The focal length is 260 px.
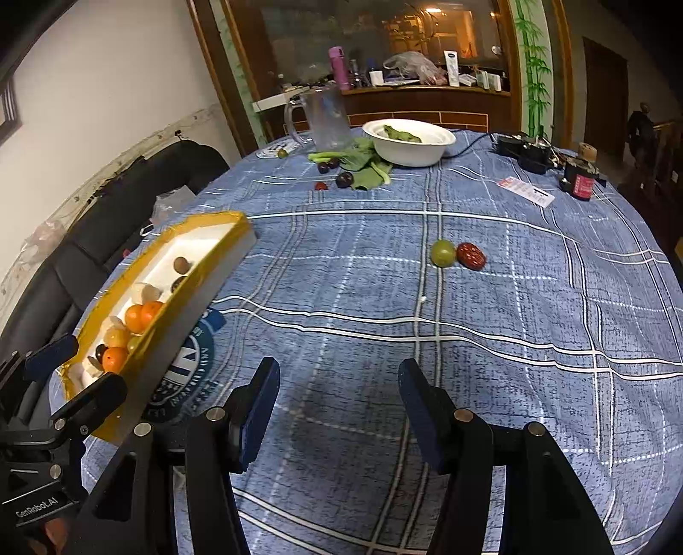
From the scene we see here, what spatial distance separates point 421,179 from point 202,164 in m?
1.262

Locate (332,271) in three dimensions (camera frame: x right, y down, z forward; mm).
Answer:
(-4, -22, 247)

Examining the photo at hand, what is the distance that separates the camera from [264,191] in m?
0.413

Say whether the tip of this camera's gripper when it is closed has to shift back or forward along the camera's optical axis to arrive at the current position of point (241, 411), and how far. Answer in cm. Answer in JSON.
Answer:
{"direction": "back", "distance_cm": 5.3}

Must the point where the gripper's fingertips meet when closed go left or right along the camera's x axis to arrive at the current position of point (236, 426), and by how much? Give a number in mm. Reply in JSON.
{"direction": "left", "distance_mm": 32}

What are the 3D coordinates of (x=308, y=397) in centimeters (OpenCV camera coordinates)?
(-1.9, 7.0, 16.8)

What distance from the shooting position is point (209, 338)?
0.222 metres

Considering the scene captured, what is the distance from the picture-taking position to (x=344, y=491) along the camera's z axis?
121mm

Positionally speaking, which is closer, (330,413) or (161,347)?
(330,413)

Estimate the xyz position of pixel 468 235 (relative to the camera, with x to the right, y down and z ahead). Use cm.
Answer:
(13.3, -6.0, 23.7)

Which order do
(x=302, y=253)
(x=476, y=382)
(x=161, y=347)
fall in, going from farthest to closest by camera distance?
(x=302, y=253) > (x=161, y=347) > (x=476, y=382)

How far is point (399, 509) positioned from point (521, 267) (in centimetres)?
21.8

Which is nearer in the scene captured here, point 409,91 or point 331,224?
point 331,224

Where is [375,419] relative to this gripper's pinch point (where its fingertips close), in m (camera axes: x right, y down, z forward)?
(0.022, 0.041, 0.020)

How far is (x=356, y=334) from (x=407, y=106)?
3.458ft

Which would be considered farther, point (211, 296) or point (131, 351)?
point (211, 296)

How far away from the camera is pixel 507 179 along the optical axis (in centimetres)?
31.2

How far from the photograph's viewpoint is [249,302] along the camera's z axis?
0.241 metres

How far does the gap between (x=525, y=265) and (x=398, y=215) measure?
0.147 meters

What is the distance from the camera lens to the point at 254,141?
1.414 meters

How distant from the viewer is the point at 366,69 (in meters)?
0.854

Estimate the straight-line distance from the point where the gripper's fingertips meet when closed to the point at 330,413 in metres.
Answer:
0.049

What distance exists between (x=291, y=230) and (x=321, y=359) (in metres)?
0.184

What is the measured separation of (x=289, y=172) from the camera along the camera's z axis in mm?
455

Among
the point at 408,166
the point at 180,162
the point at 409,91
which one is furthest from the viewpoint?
the point at 180,162

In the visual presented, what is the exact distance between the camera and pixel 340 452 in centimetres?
13.8

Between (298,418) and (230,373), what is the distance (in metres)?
0.072
